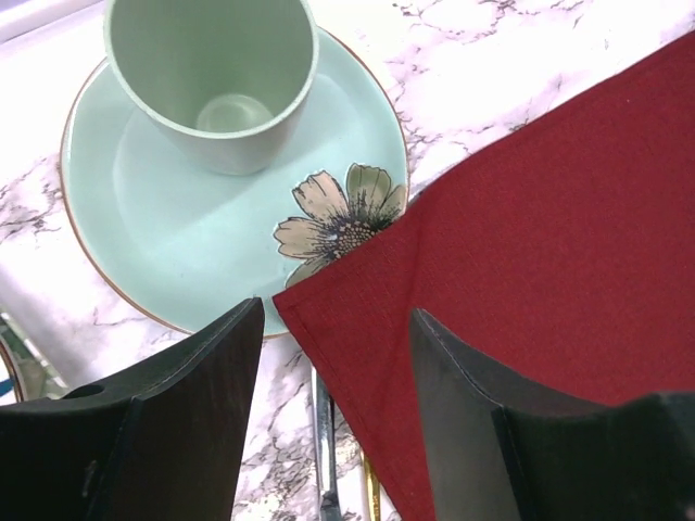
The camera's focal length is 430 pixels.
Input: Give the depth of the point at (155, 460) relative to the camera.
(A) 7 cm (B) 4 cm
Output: A
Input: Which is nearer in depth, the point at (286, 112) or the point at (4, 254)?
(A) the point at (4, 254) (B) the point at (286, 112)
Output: B
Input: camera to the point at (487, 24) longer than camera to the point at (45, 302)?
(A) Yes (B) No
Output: A
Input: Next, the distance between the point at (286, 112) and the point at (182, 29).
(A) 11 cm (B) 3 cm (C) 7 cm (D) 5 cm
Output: C
